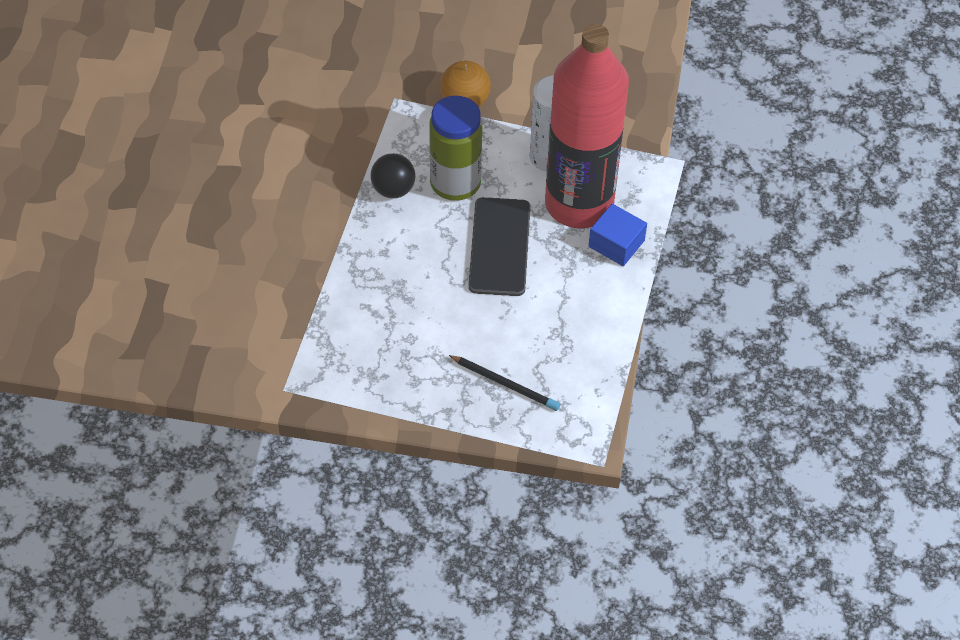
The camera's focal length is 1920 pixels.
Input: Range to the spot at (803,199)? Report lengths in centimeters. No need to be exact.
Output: 324 cm.
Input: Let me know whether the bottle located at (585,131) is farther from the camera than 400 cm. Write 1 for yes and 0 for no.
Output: 0
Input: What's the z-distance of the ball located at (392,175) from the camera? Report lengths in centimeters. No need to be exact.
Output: 239 cm.
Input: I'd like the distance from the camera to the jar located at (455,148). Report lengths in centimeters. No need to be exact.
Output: 233 cm.
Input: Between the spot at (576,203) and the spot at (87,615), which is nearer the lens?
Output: The spot at (576,203).
